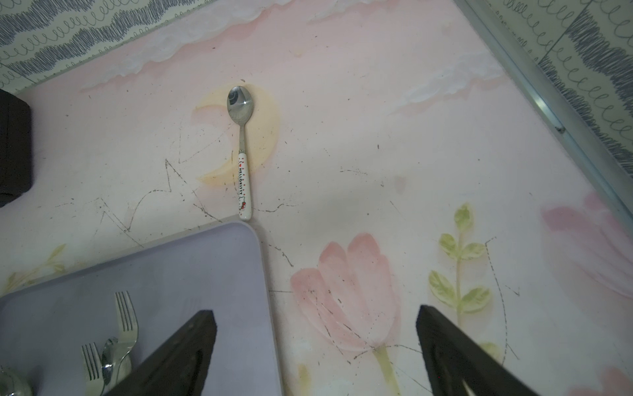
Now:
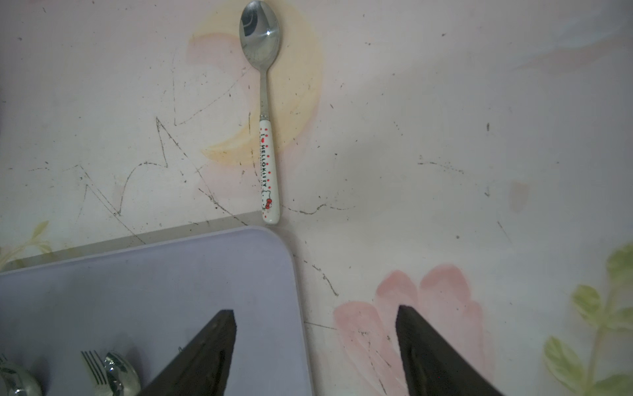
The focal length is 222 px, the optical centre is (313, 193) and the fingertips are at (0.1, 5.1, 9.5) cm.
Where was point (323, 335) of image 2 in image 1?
[283, 298]
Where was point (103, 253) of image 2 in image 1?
[110, 259]
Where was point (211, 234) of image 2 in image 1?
[200, 231]
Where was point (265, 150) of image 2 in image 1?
[242, 171]
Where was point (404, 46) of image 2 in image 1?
[327, 106]
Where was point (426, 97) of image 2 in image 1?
[341, 132]
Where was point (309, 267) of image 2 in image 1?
[272, 249]
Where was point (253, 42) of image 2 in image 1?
[235, 108]
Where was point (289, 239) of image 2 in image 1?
[258, 231]
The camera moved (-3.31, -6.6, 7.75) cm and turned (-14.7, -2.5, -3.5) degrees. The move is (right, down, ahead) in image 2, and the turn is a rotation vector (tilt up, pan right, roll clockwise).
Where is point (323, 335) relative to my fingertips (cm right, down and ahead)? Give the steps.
Match in image 1: (283, 298)
Lens distortion: small
Without the rotation = (283, 298) rotated by (14.7, 2.5, 3.5) degrees = (291, 233)
Disparity in y = 233 - 335 = -102 px
Pixels from centre = 233 - 193 = 40 px
Depth = (focal length * move down - pixels from centre * move ahead) / disparity = (222 * (-6.6) - 40 * 7.75) / (-102) = (-1465.2 - 310) / (-102) = -1775.2 / (-102) = 17.4 cm
Right of the camera ~ 0.8 cm
Down from the camera ~ 10.3 cm
From the fingertips = (right, down, depth) - fingertips = (0.8, 10.3, 17.4) - (0.1, 5.1, 9.5) = (0.7, 5.2, 7.9) cm
Would the fingertips close on that exact spot? no
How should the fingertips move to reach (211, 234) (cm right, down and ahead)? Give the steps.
Match in image 1: (200, 231)
Lens distortion: small
Without the rotation = (200, 231) rotated by (14.7, 2.5, 3.5) degrees = (212, 167)
Disparity in y = 167 - 234 = -67 px
Pixels from centre = 167 - 193 = -26 px
Depth = (focal length * move down - pixels from centre * move ahead) / disparity = (222 * (-6.6) - (-26) * 7.75) / (-67) = (-1465.2 - (-201.5)) / (-67) = -1263.7 / (-67) = 18.9 cm
Right of the camera ~ -8.8 cm
Down from the camera ~ 3.3 cm
From the fingertips = (right, down, depth) - fingertips = (-8.8, 3.3, 18.9) - (0.1, 5.1, 9.5) = (-8.9, -1.8, 9.4) cm
Would the fingertips close on that exact spot? no
